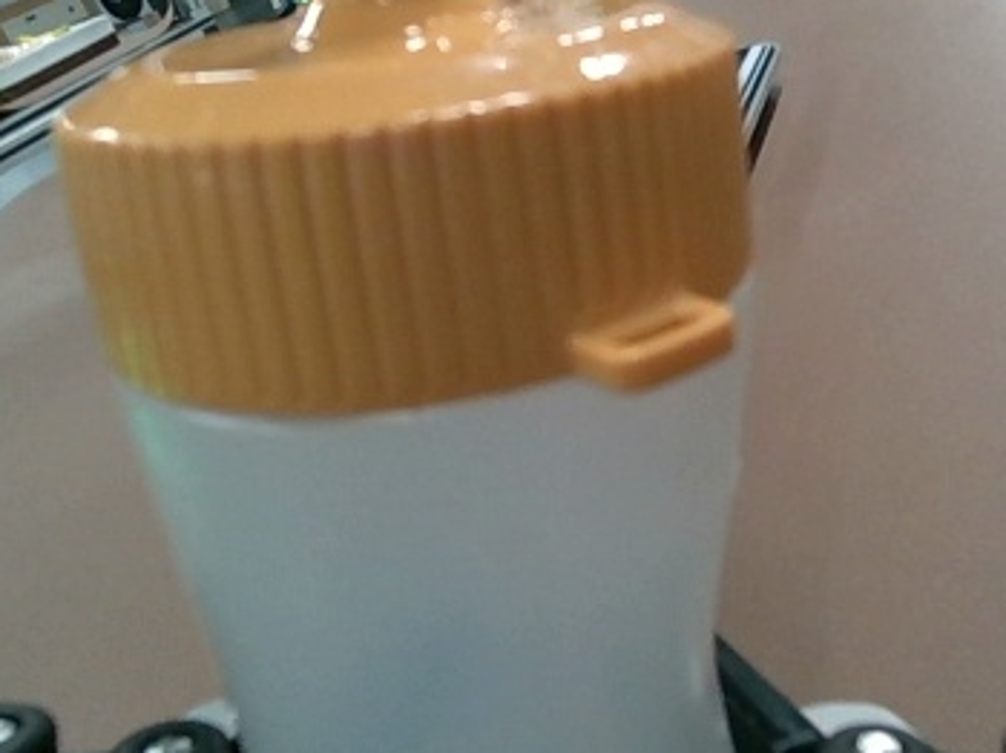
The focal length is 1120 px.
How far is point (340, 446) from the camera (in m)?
0.089
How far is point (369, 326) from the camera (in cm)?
8.6
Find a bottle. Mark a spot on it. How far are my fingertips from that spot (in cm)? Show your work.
Where the fingertips would meet: pixel (571, 645), depth ≈ 16.4 cm
Bottle: pixel (412, 242), depth ≈ 8.5 cm
Forward = object depth - fingertip depth = 8.5 - 16.4 = -7.9 cm
Right of the fingertips ≈ -0.7 cm
Down from the fingertips ≈ -6.0 cm
Distance = sqrt(forward^2 + right^2 + down^2) = sqrt((-7.9)^2 + (-0.7)^2 + (-6.0)^2) = 9.9 cm
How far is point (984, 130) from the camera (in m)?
0.430
